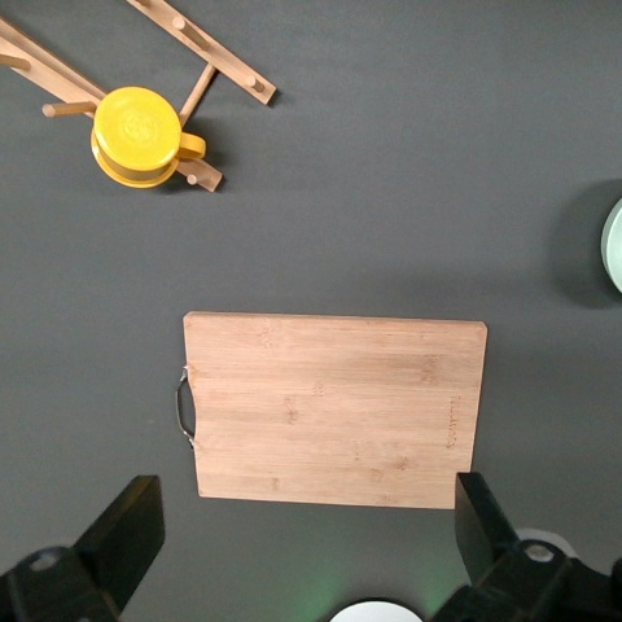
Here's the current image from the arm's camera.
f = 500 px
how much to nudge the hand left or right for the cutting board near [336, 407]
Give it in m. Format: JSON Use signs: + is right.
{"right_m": 0.003}

